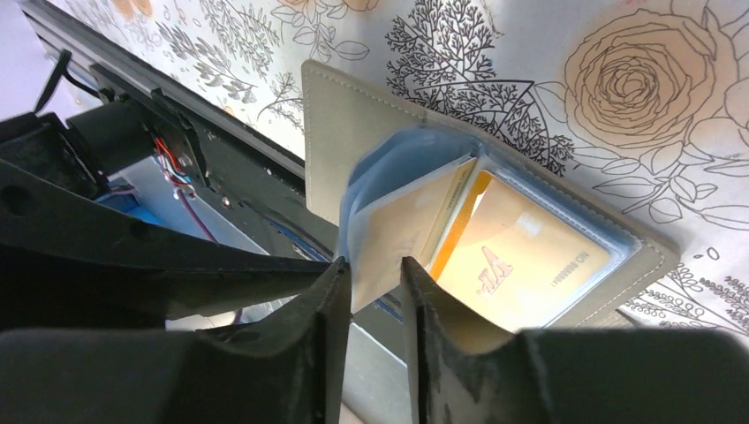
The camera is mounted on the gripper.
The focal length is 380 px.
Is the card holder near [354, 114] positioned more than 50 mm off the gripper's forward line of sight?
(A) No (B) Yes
A
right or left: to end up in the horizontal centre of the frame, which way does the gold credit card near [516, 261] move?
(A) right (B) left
B
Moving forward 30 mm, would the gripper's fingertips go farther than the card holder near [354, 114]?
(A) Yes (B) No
B
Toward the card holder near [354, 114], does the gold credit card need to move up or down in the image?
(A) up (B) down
A
